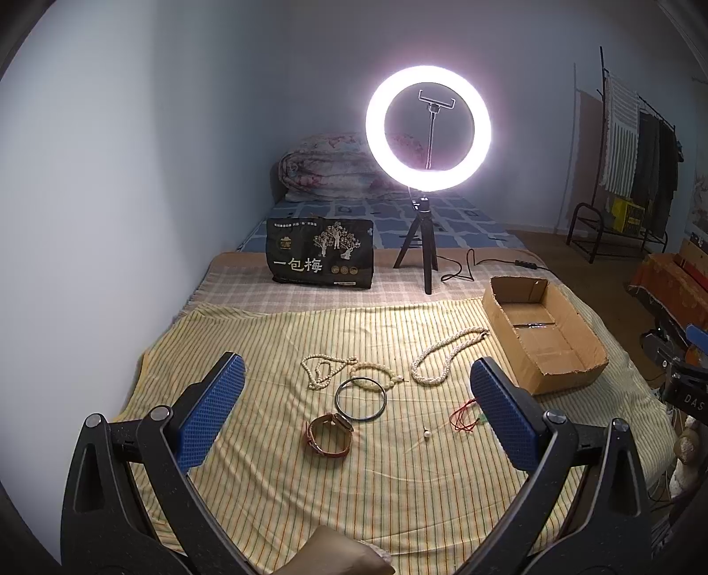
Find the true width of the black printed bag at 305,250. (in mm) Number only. 143
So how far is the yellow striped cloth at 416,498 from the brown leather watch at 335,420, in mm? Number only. 140
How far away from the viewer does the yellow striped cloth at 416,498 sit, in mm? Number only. 225
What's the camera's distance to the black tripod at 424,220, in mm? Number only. 561
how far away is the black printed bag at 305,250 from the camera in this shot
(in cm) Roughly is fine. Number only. 58
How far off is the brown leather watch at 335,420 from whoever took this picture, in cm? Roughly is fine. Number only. 31
